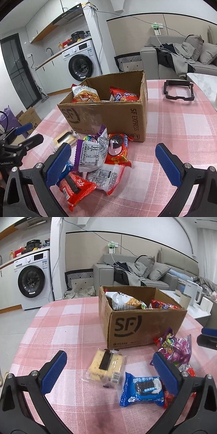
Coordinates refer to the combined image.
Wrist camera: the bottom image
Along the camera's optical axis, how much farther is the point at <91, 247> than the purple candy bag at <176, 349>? 66.2 inches
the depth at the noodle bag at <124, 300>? 10.6 inches
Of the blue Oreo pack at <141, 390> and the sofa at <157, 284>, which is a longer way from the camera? the sofa
